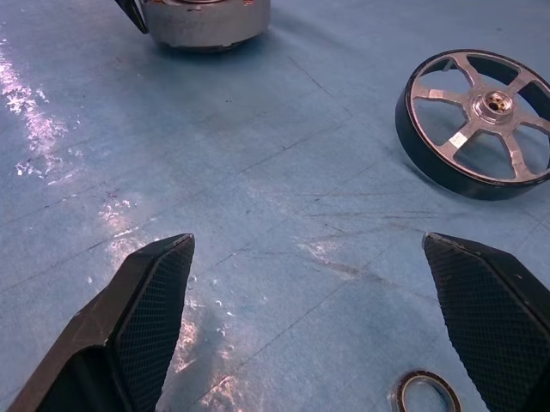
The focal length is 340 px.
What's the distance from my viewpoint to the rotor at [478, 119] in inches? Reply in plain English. Maybe 6.5 inches.
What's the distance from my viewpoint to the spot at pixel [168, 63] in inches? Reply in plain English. Maybe 9.4 inches.
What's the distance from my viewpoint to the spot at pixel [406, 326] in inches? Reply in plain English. Maybe 4.9 inches.
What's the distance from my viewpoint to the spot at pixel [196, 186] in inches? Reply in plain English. Maybe 6.5 inches.
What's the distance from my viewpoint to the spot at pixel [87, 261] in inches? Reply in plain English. Maybe 5.3 inches.
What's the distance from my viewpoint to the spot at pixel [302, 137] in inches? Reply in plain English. Maybe 7.5 inches.
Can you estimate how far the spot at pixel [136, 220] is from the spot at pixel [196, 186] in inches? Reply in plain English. Best guess: 1.2 inches.
